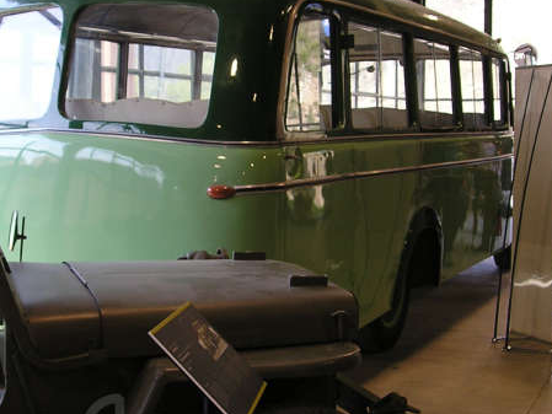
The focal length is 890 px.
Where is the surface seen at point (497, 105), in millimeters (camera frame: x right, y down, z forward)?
(2190, -1016, 9009)

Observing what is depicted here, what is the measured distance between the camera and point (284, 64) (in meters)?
4.72

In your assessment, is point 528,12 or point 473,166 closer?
point 473,166

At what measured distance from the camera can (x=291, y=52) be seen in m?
4.79

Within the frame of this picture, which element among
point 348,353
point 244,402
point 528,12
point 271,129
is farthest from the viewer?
point 528,12

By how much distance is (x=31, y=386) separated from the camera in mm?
2743

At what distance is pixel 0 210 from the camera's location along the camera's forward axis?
524 centimetres

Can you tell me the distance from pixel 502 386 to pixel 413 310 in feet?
8.03

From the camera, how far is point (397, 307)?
21.9 ft

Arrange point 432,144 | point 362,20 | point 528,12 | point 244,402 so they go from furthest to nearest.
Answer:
point 528,12 > point 432,144 > point 362,20 > point 244,402

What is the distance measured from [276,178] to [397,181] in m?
1.73

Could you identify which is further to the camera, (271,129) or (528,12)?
(528,12)

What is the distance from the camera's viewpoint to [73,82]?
5.01 m

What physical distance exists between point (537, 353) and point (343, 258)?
7.16ft

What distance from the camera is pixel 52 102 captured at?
5.01m

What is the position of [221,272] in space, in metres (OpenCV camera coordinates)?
(-0.21, 0.25, 3.46)

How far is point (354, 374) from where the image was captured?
6023 millimetres

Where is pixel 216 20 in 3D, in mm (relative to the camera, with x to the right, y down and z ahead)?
(-313, -994, 4699)

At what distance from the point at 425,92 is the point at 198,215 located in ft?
9.11

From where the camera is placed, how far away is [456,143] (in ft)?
24.1

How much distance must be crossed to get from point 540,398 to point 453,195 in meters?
2.13

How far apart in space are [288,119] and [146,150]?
77 cm

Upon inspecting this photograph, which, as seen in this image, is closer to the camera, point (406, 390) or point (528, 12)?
point (406, 390)
